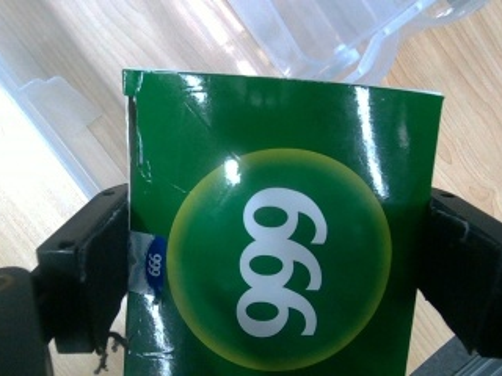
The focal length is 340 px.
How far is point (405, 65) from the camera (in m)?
0.297
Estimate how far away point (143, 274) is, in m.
0.085
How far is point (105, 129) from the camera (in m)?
0.261
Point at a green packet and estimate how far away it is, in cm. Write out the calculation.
Location: (281, 165)
Edge pixels: (132, 223), (421, 223)
Size in pixels = 421 - 132 = 289 px
Physical size: about 7.1 cm
Depth = focal length * physical size / size in pixels = 340 * 7.1 / 289 = 8.4 cm
